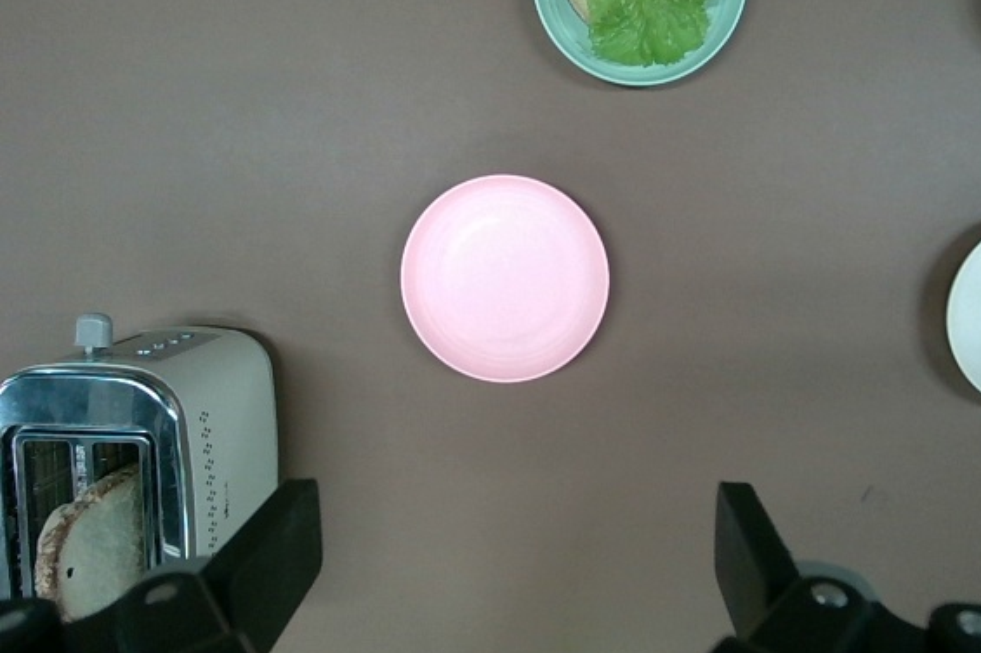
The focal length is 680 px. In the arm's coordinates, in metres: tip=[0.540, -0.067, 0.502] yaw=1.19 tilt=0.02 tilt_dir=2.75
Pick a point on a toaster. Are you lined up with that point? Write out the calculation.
Toaster: pixel (148, 435)
Spot straight below the gripper: (551, 298)
Error right in the picture ~ -0.290 m
Error up in the picture ~ -0.072 m
Picture right, in the arm's axes = (cos(yaw), sin(yaw)) = (cos(1.19), sin(1.19)) = (0.372, 0.928)
Picture up, in the arm's axes = (-sin(yaw), cos(yaw)) = (-0.928, 0.372)
Move = error right * picture right + error up * picture up = -0.290 * (0.372, 0.928) + (-0.072) * (-0.928, 0.372) = (-0.041, -0.296) m
Target = tip + move = (0.540, -0.067) + (-0.041, -0.296) = (0.499, -0.363) m
Distance to move = sqrt((-0.041)**2 + (-0.296)**2) = 0.299 m
Lined up (within 0.02 m)? 0.299 >= 0.02, so no
